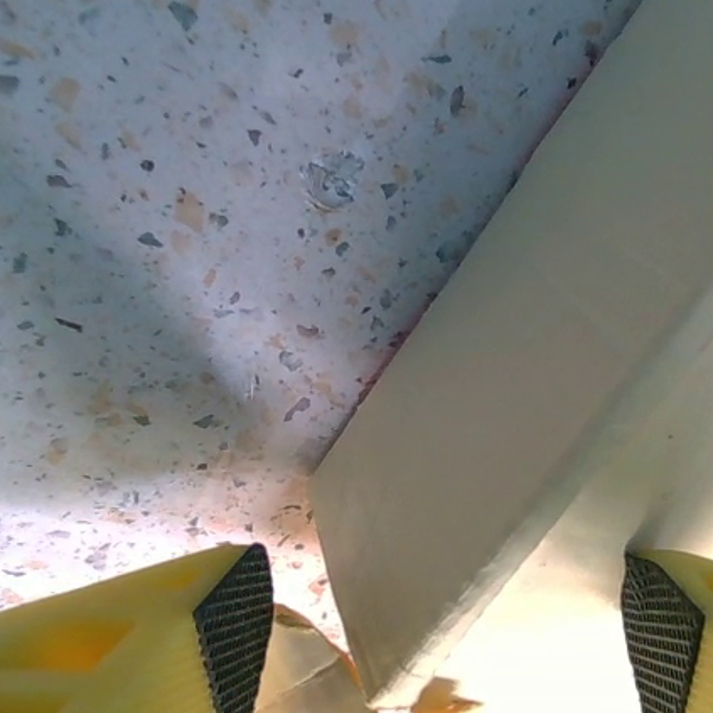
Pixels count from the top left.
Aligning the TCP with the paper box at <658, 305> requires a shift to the right.
